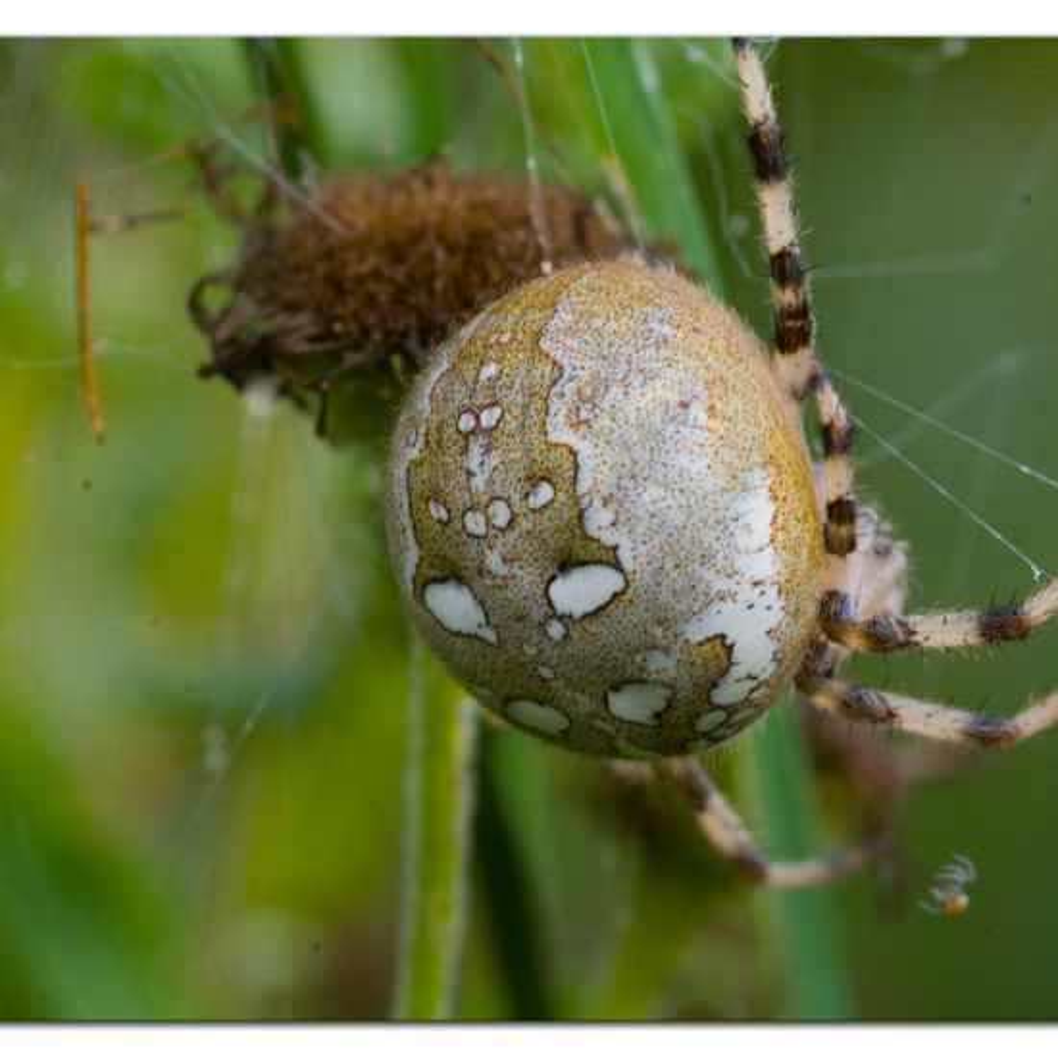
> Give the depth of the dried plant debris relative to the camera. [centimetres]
about 7.4 cm
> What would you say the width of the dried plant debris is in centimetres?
about 0.6 cm
